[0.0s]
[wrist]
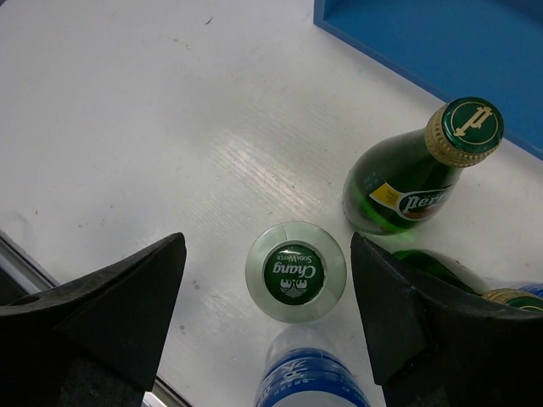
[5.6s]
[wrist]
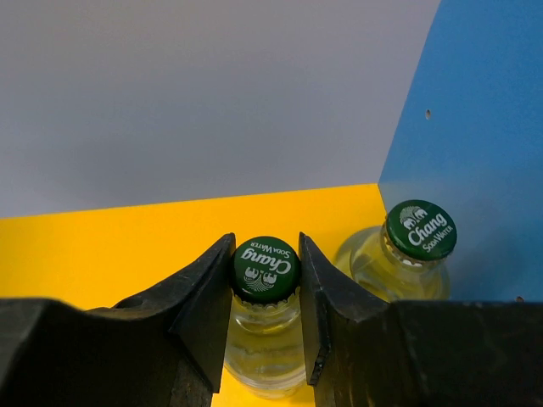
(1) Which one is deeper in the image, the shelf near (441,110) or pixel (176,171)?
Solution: I'd go with pixel (176,171).
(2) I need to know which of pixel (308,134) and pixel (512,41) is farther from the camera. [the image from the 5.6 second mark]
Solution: Probably pixel (308,134).
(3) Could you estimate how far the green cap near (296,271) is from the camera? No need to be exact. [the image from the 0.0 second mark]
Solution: Roughly 15 cm from the viewpoint.
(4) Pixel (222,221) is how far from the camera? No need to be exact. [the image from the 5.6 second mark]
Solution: Close to 33 cm.
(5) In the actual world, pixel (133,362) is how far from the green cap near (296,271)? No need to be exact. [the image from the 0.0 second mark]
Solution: approx 7 cm
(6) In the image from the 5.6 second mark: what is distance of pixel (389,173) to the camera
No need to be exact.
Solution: Roughly 31 cm.
